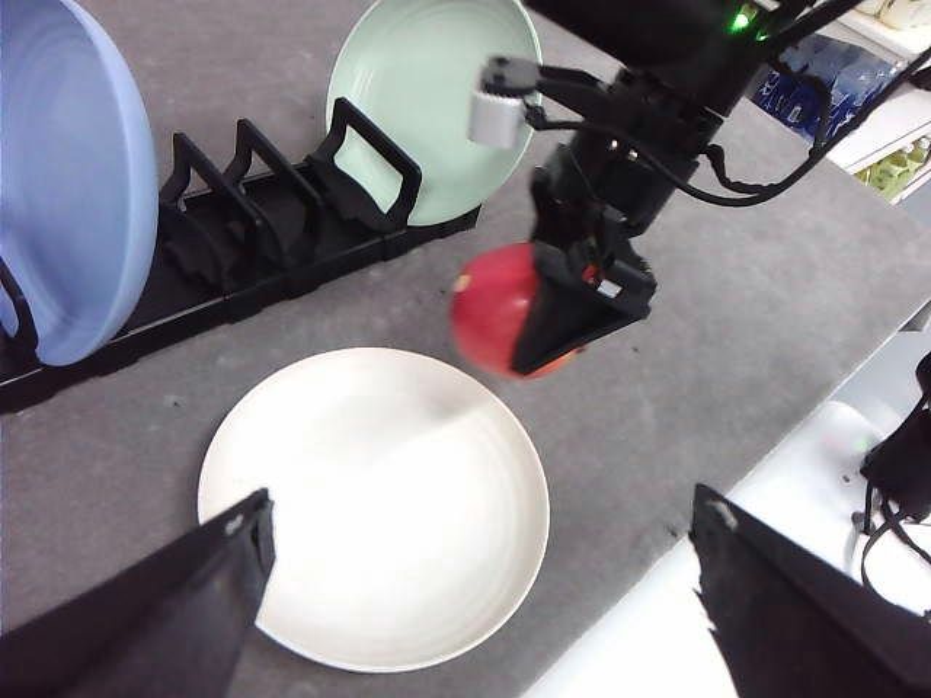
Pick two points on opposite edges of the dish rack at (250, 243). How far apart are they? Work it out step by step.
True size ~ 13.0 cm
Edge pixels: (173, 146), (242, 317)
Size in the image = sqrt((242 - 173)**2 + (317 - 146)**2) = 184 px
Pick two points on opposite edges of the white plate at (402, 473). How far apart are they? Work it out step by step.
True size ~ 20.2 cm
Edge pixels: (301, 363), (460, 654)
Size in the image = sqrt((460 - 301)**2 + (654 - 363)**2) = 332 px
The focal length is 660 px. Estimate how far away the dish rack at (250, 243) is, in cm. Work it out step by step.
Distance = focal length * true size / size in the image = 660 * 13.0 / 184 = 46.6 cm
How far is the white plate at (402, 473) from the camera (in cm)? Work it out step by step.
Distance = focal length * true size / size in the image = 660 * 20.2 / 332 = 40.2 cm
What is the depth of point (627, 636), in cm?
40.2
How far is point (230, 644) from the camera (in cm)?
10.5
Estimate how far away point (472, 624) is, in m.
0.367
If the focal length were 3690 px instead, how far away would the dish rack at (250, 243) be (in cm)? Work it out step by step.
Distance = focal length * true size / size in the image = 3690 * 13.0 / 184 = 260.7 cm
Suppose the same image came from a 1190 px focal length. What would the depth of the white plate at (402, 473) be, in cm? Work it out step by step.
Distance = focal length * true size / size in the image = 1190 * 20.2 / 332 = 72.4 cm
